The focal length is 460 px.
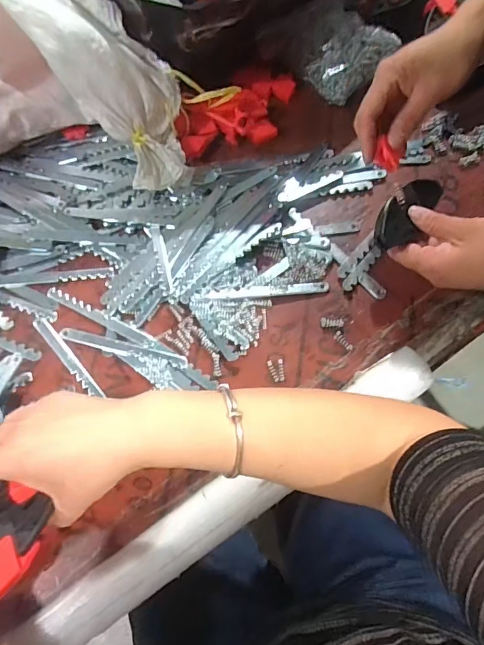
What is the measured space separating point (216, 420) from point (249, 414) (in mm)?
24

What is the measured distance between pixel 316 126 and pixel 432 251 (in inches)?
11.10

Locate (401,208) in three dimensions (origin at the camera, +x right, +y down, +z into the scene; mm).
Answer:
(145, -103, 416)

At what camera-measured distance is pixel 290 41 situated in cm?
60.3

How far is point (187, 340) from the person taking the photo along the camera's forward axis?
48.4cm

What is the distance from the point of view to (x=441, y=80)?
0.402m

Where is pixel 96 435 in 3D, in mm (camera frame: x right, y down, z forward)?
(-103, 80, 324)

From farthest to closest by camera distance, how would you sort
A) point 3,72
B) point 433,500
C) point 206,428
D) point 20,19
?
point 3,72 → point 20,19 → point 206,428 → point 433,500

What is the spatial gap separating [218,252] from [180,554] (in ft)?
0.988

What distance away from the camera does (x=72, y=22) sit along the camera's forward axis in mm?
484

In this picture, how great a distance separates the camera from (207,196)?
0.543 m

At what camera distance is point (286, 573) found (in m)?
0.580

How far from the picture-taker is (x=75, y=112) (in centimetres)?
58.1

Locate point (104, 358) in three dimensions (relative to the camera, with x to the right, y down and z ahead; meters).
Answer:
(-0.146, 0.038, 0.488)

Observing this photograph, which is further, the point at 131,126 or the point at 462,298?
the point at 131,126

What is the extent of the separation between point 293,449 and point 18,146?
0.555 meters

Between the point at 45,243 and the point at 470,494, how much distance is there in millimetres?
506

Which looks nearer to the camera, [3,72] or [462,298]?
[462,298]

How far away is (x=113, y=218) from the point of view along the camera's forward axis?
0.558m

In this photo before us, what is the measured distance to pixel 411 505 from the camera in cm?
26.9

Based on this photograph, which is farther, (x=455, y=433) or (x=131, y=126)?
(x=131, y=126)

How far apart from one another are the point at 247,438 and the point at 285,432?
0.026 metres

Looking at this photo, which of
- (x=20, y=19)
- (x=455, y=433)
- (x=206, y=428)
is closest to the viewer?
(x=455, y=433)
